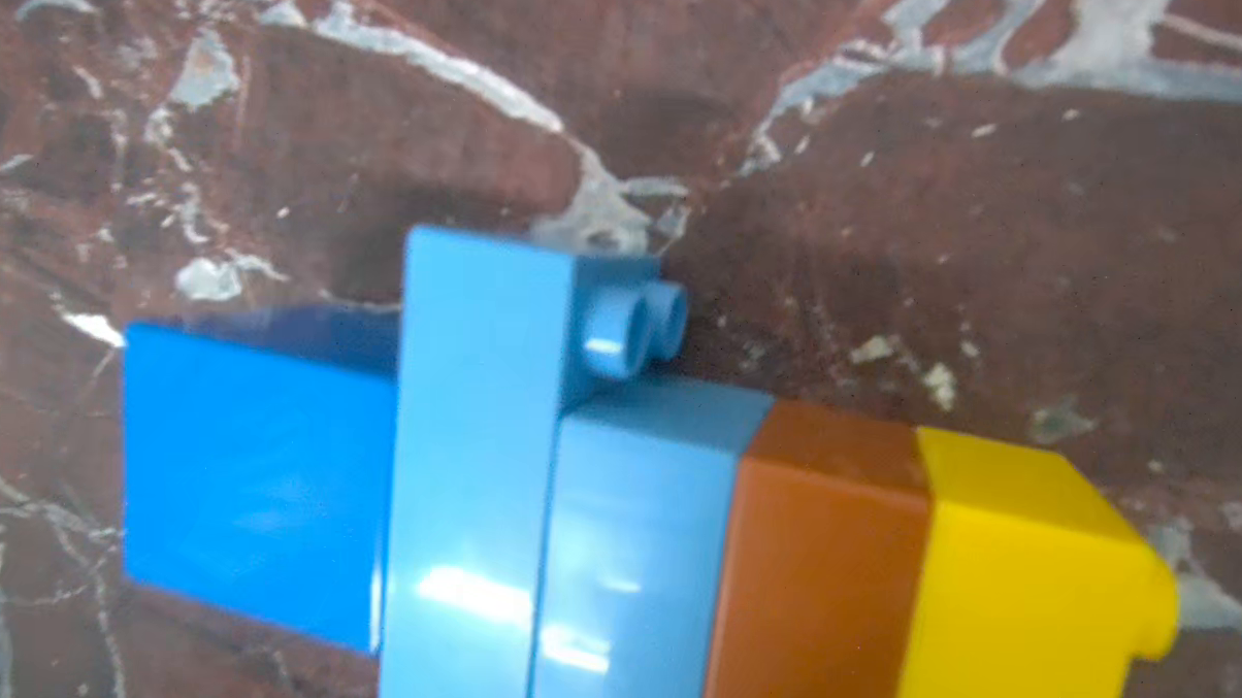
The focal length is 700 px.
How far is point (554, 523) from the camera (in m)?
0.073
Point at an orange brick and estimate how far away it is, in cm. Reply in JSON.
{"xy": [834, 504], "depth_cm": 6.8}
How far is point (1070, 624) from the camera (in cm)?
6.4
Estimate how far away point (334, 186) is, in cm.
11.2
